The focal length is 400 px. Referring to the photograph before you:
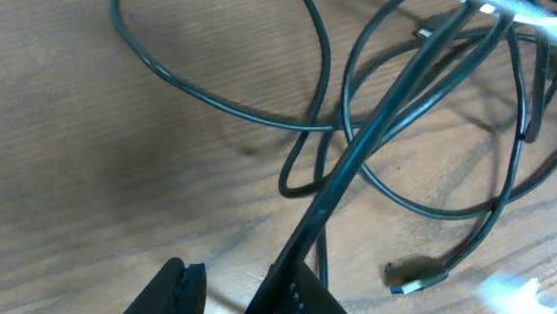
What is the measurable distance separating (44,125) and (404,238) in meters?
0.219

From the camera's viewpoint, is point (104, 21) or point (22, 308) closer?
point (22, 308)

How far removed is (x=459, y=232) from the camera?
25.6 cm

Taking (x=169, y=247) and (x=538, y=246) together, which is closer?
(x=169, y=247)

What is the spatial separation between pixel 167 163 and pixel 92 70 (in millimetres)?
72

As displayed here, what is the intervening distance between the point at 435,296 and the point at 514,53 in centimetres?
18.3

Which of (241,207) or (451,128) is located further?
(451,128)

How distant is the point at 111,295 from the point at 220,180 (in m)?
0.083

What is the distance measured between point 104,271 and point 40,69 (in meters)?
0.121

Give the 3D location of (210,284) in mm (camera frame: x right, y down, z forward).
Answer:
(-37, 68, 213)

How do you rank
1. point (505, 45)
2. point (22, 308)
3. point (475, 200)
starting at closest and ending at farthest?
point (22, 308) → point (475, 200) → point (505, 45)

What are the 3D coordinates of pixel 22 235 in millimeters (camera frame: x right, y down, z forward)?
(-133, 41, 194)

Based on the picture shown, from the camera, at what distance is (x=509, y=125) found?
0.284 metres

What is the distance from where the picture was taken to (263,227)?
0.227 m

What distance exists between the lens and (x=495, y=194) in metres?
0.268

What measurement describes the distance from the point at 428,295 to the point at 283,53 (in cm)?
16.9

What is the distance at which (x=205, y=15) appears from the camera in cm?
24.8

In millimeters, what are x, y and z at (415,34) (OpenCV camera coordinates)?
(95, -85, 283)

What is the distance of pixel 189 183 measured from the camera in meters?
0.222

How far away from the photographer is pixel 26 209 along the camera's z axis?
0.197 m

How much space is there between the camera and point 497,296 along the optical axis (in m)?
0.253

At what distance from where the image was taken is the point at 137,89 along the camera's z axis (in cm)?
22.6

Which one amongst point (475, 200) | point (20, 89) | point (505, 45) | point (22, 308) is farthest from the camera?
point (505, 45)
